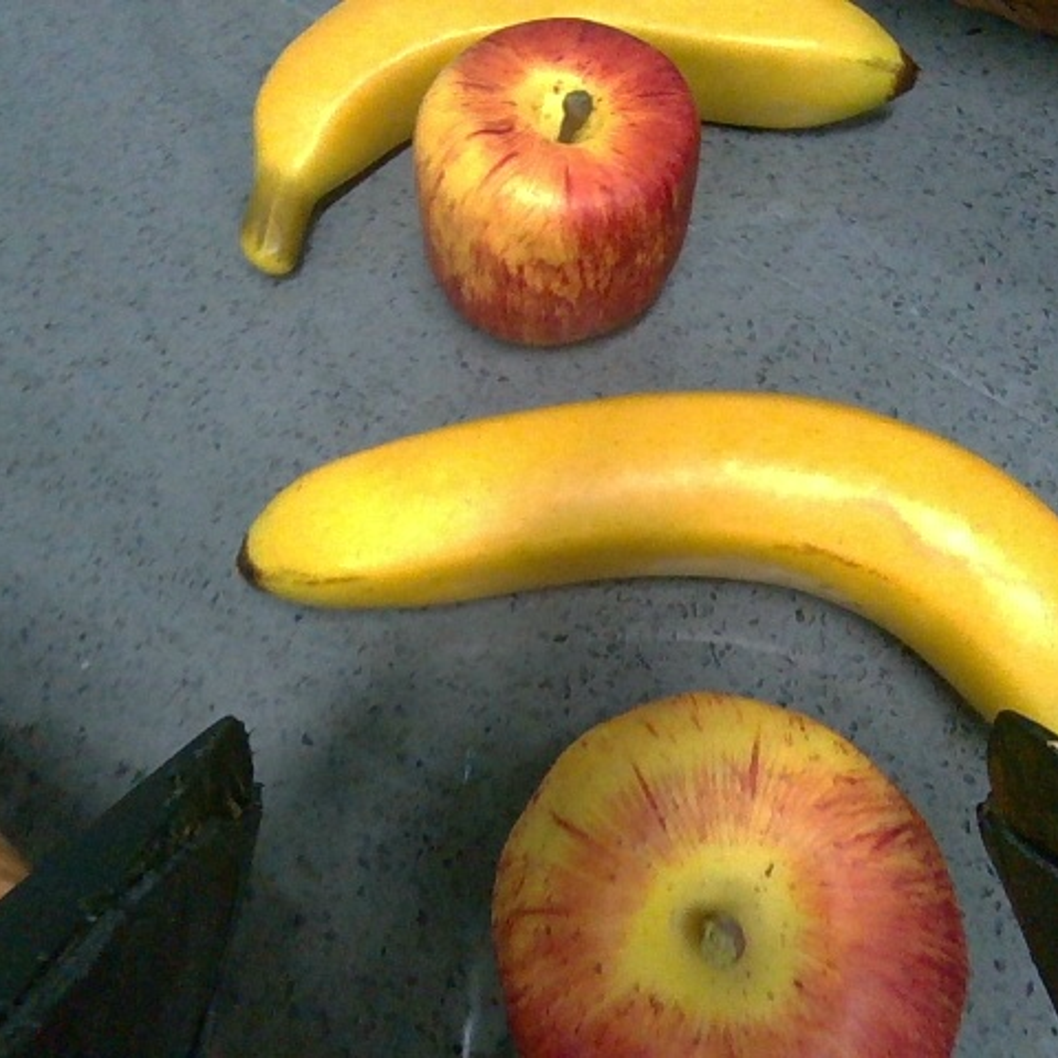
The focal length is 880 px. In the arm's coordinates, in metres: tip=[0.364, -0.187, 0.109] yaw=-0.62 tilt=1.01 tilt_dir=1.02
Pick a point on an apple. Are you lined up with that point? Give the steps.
Apple: pixel (717, 882)
Going straight down, the gripper lands at: (603, 780)
Error right in the image ≈ 0.015 m
Error up in the image ≈ -0.014 m
Image right, in the arm's axes = (cos(yaw), sin(yaw)) = (cos(-0.62), sin(-0.62)) = (0.814, -0.581)
Image up, in the arm's axes = (-sin(yaw), cos(yaw)) = (0.581, 0.814)
Move = error right × image right + error up × image up = 0.015 × (0.814, -0.581) + (-0.014) × (0.581, 0.814) = (0.004, -0.020) m
Goal = tip + move = (0.364, -0.187) + (0.004, -0.020) = (0.368, -0.207) m
Distance to move = √(0.004² + (-0.020)²) = 0.02040 m
Lined up (within 0.02 m)? 0.02040 ≥ 0.02, so no
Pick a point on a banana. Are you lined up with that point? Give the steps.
Banana: pixel (836, 501)
Going straight down, the gripper lands at: (603, 780)
Error right in the image ≈ 0.047 m
Error up in the image ≈ 0.060 m
Image right, in the arm's axes = (cos(yaw), sin(yaw)) = (cos(-0.62), sin(-0.62)) = (0.814, -0.581)
Image up, in the arm's axes = (-sin(yaw), cos(yaw)) = (0.581, 0.814)
Move = error right × image right + error up × image up = 0.047 × (0.814, -0.581) + 0.060 × (0.581, 0.814) = (0.073, 0.022) m
Goal = tip + move = (0.364, -0.187) + (0.073, 0.022) = (0.437, -0.165) m
Distance to move = √(0.073² + 0.022²) = 0.076 m
Lined up (within 0.02 m)? 0.076 ≥ 0.02, so no
